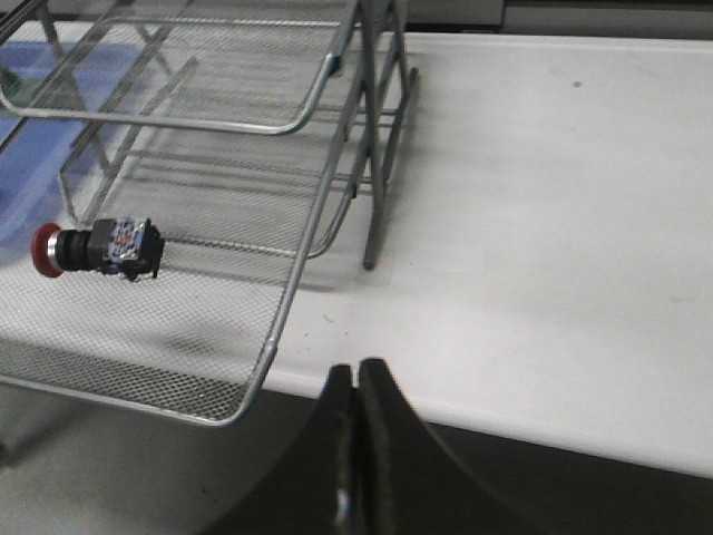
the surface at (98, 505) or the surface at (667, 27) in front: the surface at (667, 27)
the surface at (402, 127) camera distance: 57.4 cm
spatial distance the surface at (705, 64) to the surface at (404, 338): 45.1 cm
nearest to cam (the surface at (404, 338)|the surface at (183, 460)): the surface at (404, 338)
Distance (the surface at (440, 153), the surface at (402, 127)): 5.5 cm
